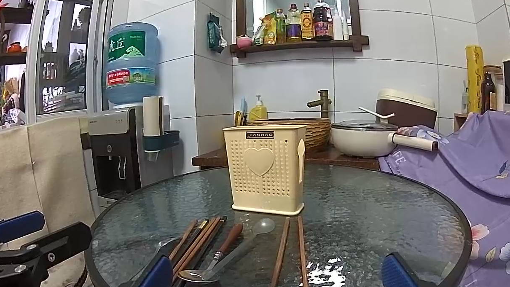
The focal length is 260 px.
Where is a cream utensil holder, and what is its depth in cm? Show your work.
Pixel: (265, 157)
Edge pixels: (229, 170), (303, 170)
Size in the image = 303 - 229 = 74 px
Physical size ≈ 13.7 cm
Depth = focal length · physical size / size in the image = 260 · 13.7 / 74 = 48.1 cm
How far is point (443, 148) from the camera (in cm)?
77.4
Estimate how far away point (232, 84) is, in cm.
147.0
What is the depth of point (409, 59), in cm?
116.5
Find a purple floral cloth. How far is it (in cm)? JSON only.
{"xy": [489, 159], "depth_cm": 67.9}
